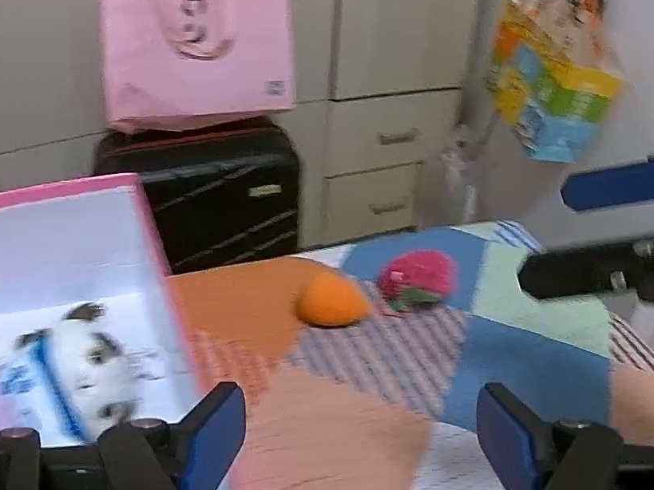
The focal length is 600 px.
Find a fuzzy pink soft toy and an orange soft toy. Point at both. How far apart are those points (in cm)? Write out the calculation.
Fuzzy pink soft toy: pixel (412, 279), depth ≈ 46.1 cm
Orange soft toy: pixel (332, 301), depth ≈ 44.6 cm
Gap across the image ≈ 6.3 cm
Depth gap = 46.1 − 44.6 = 1.5 cm
Distance = √(gap across the image² + depth gap²) = √(6.3² + 1.5²) = 6.5 cm
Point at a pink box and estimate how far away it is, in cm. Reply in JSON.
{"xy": [26, 254], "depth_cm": 40.0}
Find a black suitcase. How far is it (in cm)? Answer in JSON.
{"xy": [221, 189], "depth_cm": 96.2}
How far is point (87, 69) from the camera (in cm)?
95.4
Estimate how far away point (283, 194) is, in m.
1.022
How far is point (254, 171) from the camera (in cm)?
97.4
